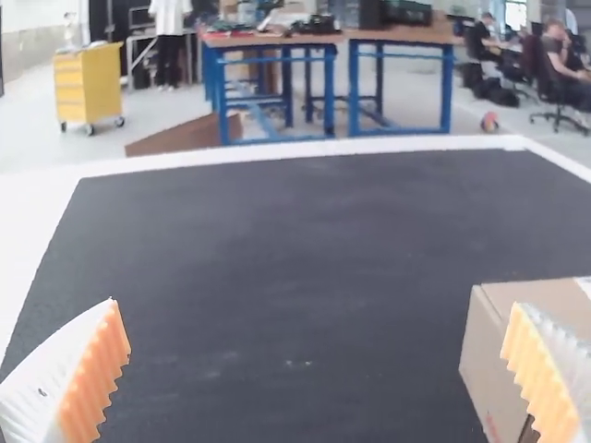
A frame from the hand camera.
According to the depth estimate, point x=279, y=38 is 2.649 meters from the camera.
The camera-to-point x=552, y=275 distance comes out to 0.565 meters.
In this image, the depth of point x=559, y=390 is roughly 0.092 meters.
